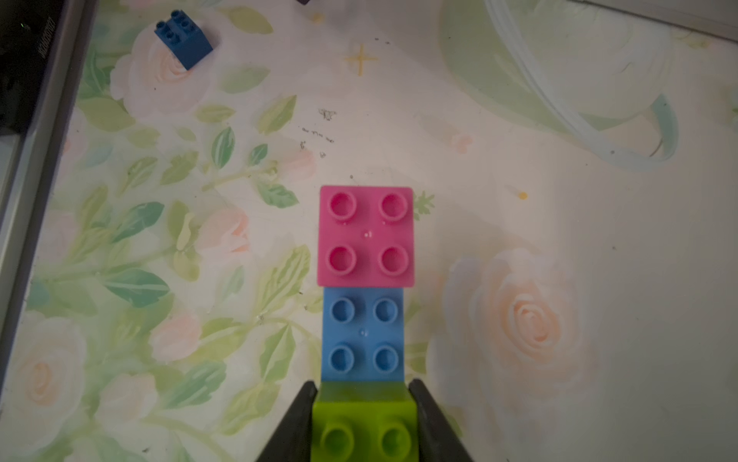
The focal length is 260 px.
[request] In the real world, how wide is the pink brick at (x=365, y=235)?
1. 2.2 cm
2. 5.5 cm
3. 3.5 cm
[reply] 3
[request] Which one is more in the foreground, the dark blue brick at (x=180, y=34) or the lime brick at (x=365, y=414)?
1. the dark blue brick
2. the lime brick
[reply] 2
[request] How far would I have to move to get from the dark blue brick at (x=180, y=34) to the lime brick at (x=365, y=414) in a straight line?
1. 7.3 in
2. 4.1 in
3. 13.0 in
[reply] 3
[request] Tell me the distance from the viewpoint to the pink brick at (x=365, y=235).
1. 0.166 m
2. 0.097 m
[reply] 2
